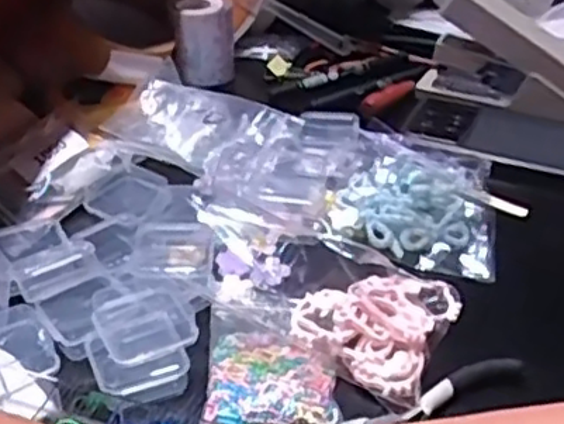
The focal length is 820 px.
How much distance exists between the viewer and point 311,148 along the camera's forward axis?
22.76 inches

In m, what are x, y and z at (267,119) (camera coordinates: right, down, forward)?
(-0.010, -0.066, 0.585)

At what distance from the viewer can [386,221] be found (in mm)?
499

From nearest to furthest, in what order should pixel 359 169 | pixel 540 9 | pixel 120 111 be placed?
pixel 359 169, pixel 120 111, pixel 540 9

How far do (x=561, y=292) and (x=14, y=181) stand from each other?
36.0 centimetres

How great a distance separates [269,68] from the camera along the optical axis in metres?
0.70

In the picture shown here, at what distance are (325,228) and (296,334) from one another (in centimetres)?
10.1

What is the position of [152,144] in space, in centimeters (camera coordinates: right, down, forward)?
(-8.9, -4.6, 56.6)

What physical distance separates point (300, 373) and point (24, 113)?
0.29 m

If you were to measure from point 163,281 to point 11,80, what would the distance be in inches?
9.50

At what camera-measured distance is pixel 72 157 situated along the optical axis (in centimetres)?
54.4

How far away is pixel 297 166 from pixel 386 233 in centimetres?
9.2

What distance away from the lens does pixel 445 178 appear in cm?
51.6

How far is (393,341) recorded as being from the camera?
418 millimetres

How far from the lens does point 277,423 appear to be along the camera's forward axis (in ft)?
1.26

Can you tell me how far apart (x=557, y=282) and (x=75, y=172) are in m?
0.32

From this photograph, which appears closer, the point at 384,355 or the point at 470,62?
the point at 384,355

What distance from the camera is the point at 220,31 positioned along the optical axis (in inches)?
26.31

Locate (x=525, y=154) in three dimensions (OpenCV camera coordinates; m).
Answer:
(0.170, -0.040, 0.576)

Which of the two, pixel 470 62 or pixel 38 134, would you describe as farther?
pixel 470 62

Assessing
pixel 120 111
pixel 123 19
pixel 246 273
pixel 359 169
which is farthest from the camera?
pixel 123 19

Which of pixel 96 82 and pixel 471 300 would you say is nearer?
pixel 471 300

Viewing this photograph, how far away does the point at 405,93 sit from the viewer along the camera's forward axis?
0.65m
